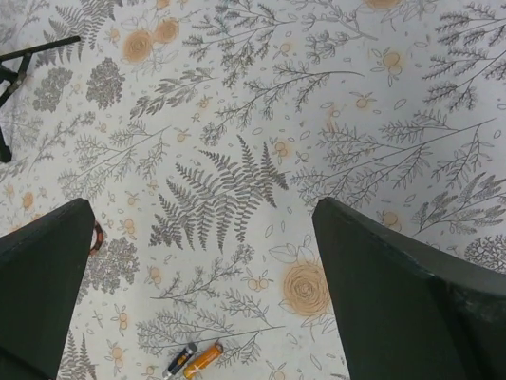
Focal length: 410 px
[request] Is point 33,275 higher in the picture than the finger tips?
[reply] No.
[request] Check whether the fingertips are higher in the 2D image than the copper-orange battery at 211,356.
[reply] Yes.
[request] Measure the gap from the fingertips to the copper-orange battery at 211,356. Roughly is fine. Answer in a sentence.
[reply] Distance from the claw tips to the copper-orange battery at 211,356 is estimated at 27cm.
